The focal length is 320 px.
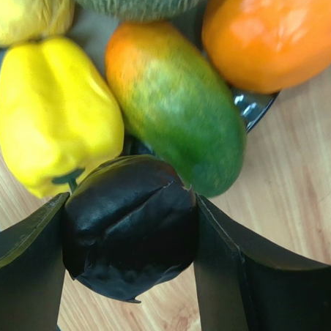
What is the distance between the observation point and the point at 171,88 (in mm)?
173

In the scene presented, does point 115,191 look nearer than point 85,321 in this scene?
Yes

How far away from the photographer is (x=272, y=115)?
0.826 ft

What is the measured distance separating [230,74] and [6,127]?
0.128 m

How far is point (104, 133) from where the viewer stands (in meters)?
0.168

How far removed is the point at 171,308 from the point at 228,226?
0.729ft

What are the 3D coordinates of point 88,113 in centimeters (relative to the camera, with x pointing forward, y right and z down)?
(16.5, -4.2, -2.8)

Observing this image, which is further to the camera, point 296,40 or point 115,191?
point 296,40

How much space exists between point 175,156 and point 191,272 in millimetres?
143

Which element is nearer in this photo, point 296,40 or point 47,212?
point 47,212

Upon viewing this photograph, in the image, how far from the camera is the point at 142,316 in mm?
296

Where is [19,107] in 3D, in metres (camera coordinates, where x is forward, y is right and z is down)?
(0.153, -0.075, -0.030)

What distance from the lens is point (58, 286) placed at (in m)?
0.118

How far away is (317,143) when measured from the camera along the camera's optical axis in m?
0.260

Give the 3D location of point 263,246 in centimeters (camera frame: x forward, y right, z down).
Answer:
(8.9, 2.6, 2.2)

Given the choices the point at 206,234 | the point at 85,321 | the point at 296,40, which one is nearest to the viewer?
the point at 206,234

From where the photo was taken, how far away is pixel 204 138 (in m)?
0.180

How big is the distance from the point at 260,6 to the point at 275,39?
1.8cm

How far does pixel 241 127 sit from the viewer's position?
0.619 ft

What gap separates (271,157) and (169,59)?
0.130m

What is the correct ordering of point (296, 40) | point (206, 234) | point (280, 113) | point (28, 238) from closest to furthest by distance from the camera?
point (28, 238), point (206, 234), point (296, 40), point (280, 113)

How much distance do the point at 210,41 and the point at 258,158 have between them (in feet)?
0.367

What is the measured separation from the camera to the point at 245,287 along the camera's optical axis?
73mm
